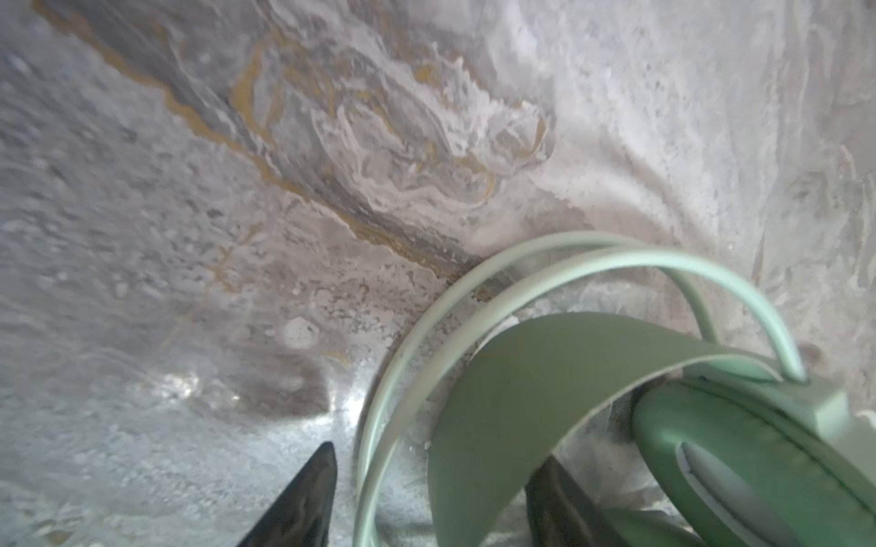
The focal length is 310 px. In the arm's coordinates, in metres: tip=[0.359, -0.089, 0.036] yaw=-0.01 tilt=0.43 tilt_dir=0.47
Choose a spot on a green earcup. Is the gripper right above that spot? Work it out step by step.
Green earcup: at (691, 416)
Where the gripper would land: (399, 405)
Offset right in the image: about 0.117 m
Offset up in the image: about -0.013 m
Image right, in the arm's axes = (cos(yaw), sin(yaw)) = (cos(-0.01), sin(-0.01)) = (1.000, -0.010)
Image up, in the arm's axes = (-sin(yaw), cos(yaw)) = (0.010, 1.000)
Move = offset right * image right + offset up * image up = 0.117 * (1.000, -0.010) + (-0.013) * (0.010, 1.000) = (0.117, -0.014) m
New position = tip + move = (0.359, -0.089) + (0.117, -0.014) = (0.476, -0.103) m
Length of the move = sqrt(0.117^2 + (-0.014)^2) = 0.118 m
Lined up (within 0.02 m)? 0.118 >= 0.02, so no
